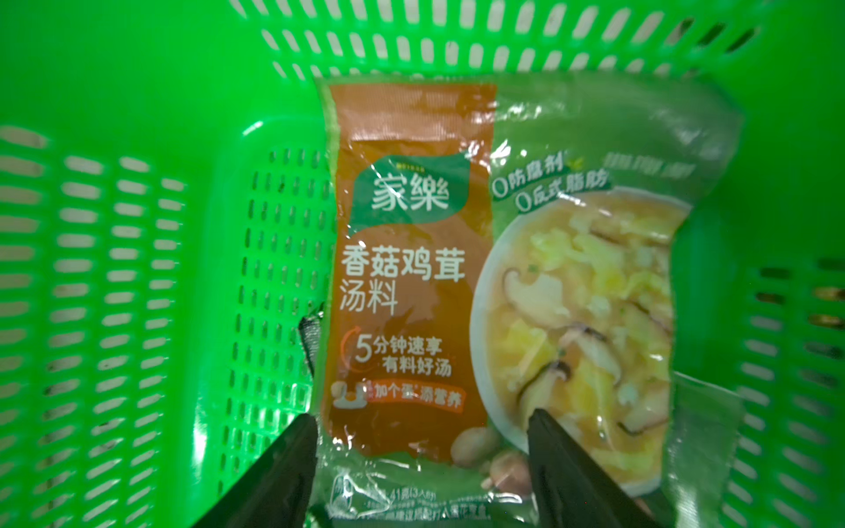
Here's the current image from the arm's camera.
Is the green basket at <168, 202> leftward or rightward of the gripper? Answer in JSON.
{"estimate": "left"}
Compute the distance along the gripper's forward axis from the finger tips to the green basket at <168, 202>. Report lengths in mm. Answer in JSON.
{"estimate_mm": 46}
